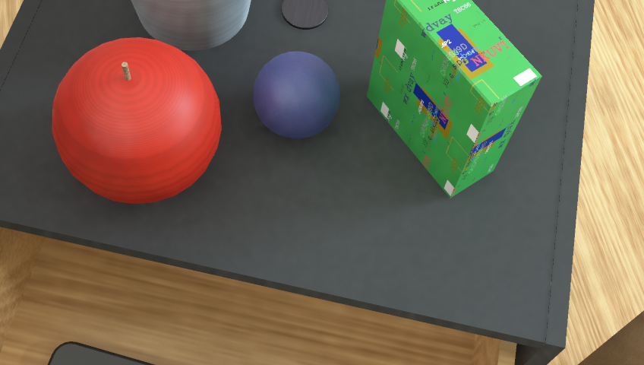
Prompt: I'm wondering how far pixel (165, 149) is from the box near (449, 87).
(A) 1.0 inches
(B) 2.9 inches
(C) 1.7 inches
(D) 4.9 inches
Response: D

Prompt: Distance of pixel (583, 167) from the lens?
(A) 27.1 inches
(B) 45.6 inches
Response: A

Prompt: Please compute the straight-line distance between pixel (266, 312) and the ball near (296, 95).
(A) 5.9 inches
(B) 12.8 inches
Response: A

Prompt: Which has the larger depth value, the box near (449, 87) or pixel (266, 312)?
(A) the box near (449, 87)
(B) pixel (266, 312)
Response: B

